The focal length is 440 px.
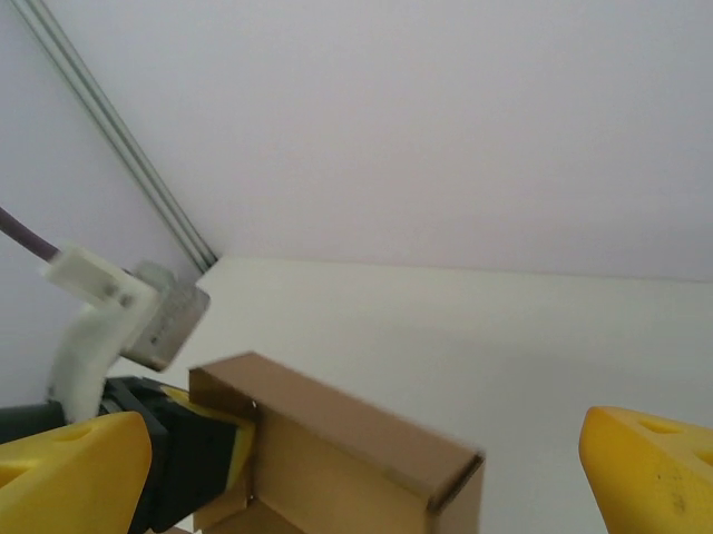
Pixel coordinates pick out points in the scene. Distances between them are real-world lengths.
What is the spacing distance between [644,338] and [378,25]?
1.354 ft

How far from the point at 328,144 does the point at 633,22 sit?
1.128 ft

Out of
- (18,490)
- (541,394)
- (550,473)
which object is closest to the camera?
(18,490)

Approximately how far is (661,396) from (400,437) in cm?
31.7

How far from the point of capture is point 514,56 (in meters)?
0.40

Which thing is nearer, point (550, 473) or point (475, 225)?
point (550, 473)

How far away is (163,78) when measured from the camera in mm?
625

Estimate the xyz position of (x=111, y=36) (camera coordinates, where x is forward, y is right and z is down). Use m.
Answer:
(0.615, -0.353, -0.330)

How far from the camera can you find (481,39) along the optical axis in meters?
0.40

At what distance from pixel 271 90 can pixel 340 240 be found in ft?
0.79

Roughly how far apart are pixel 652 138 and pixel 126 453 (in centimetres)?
46.4

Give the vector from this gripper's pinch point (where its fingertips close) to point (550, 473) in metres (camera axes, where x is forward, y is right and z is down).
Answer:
(0.270, 0.161, 0.139)

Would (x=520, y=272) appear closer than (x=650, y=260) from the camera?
No

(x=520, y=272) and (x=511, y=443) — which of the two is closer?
(x=511, y=443)

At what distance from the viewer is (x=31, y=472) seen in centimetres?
6.8

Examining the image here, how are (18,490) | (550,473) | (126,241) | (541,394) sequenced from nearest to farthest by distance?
(18,490) < (550,473) < (541,394) < (126,241)

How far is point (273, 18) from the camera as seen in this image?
481mm

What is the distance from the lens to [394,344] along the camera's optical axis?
538 mm

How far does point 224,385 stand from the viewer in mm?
234

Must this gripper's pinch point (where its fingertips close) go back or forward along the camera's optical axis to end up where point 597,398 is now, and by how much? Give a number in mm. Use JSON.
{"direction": "forward", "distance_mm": 306}

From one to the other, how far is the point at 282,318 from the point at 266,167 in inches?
8.98

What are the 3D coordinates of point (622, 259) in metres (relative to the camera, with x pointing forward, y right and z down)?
(0.484, 0.295, -0.008)

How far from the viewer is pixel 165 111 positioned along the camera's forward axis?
0.67m

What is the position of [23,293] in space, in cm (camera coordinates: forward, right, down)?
(64.5, -50.2, 4.0)

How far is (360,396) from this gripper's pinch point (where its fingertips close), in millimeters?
416

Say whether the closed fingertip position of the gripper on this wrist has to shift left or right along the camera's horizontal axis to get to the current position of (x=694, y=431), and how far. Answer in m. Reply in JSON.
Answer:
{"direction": "right", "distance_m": 0.060}

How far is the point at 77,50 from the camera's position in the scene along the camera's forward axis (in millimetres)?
668
